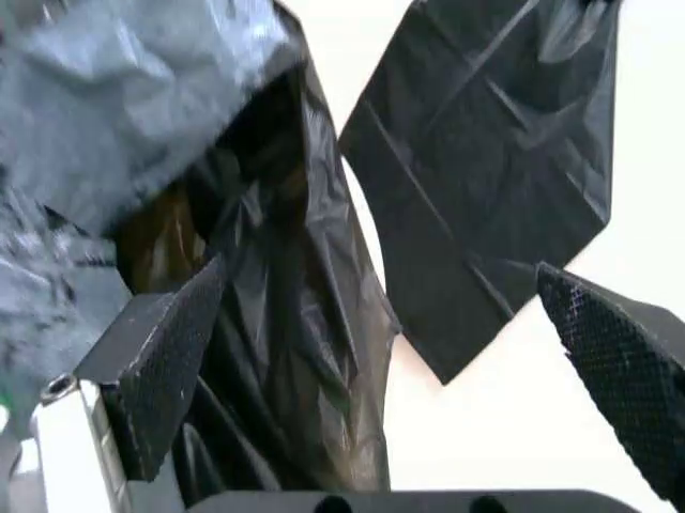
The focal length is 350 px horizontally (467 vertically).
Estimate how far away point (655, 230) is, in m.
0.36
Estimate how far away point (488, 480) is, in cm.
47.9
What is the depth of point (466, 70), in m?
0.41
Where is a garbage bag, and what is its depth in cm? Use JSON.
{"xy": [476, 138], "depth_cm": 41.2}
